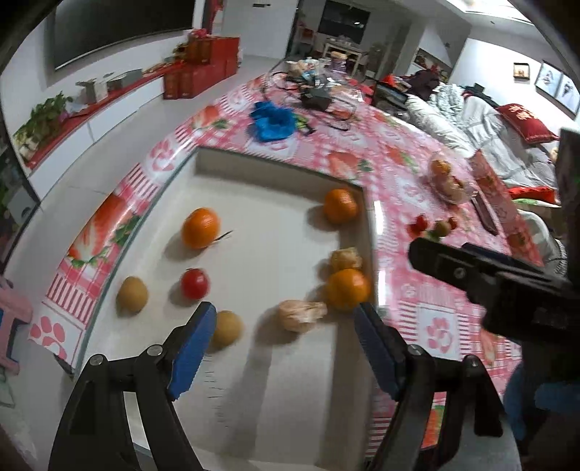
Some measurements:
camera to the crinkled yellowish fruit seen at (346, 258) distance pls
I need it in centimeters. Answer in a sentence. From the viewpoint of this photo, the crinkled yellowish fruit seen at (346, 258) is 18.9cm away.
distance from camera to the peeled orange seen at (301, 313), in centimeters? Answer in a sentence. The camera is separated from the peeled orange seen at (301, 313) by 15.0cm.
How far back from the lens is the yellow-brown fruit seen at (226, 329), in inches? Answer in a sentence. In camera coordinates, the yellow-brown fruit seen at (226, 329) has a depth of 5.4in.
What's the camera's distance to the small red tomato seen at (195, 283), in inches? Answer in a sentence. Looking through the camera, the small red tomato seen at (195, 283) is about 6.1in away.
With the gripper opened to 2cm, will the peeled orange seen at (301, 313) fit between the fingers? no
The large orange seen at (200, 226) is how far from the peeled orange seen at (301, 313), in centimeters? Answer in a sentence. distance from the peeled orange seen at (301, 313) to the large orange seen at (200, 226) is roughly 10.3cm
